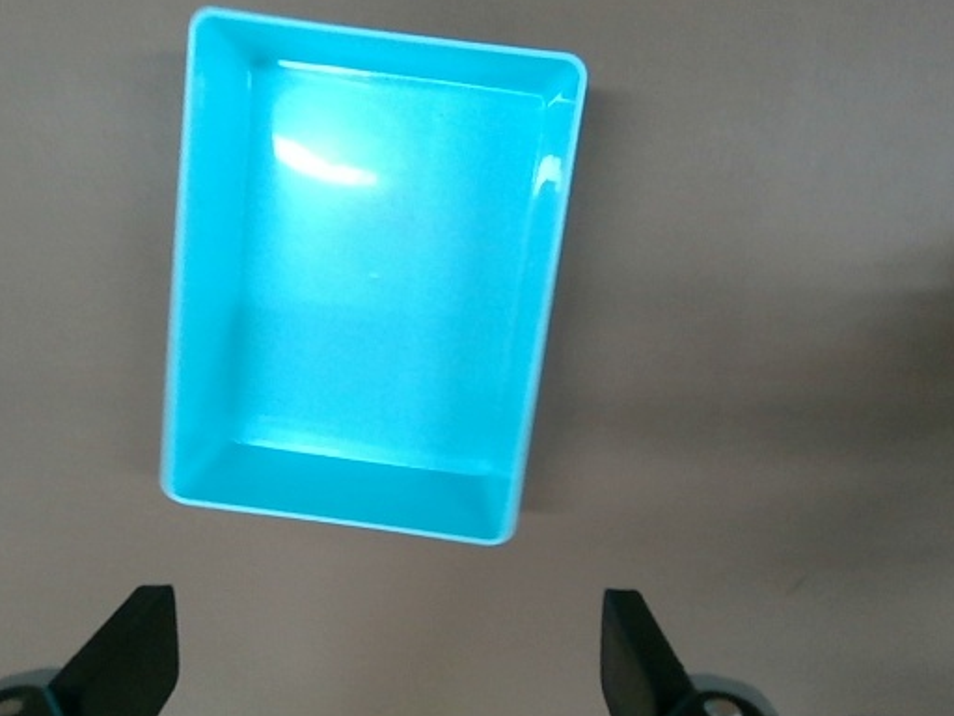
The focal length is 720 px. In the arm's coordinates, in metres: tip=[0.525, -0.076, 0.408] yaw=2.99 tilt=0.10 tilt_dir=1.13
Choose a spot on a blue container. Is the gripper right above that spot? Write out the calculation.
Blue container: pixel (377, 176)
Going straight down, the gripper lands at: (435, 341)
Gap right in the image: about -0.042 m
Gap up in the image: about 0.128 m
Image right, in the arm's axes = (cos(yaw), sin(yaw)) = (cos(2.99), sin(2.99)) = (-0.989, 0.151)
Image up, in the arm's axes = (-sin(yaw), cos(yaw)) = (-0.151, -0.989)
Move = gap right * image right + gap up * image up = -0.042 * (-0.989, 0.151) + 0.128 * (-0.151, -0.989) = (0.022, -0.133) m
New position = tip + move = (0.525, -0.076) + (0.022, -0.133) = (0.547, -0.209) m
Length of the move = sqrt(0.022^2 + (-0.133)^2) = 0.135 m
Lined up (within 0.02 m)? 0.135 >= 0.02, so no
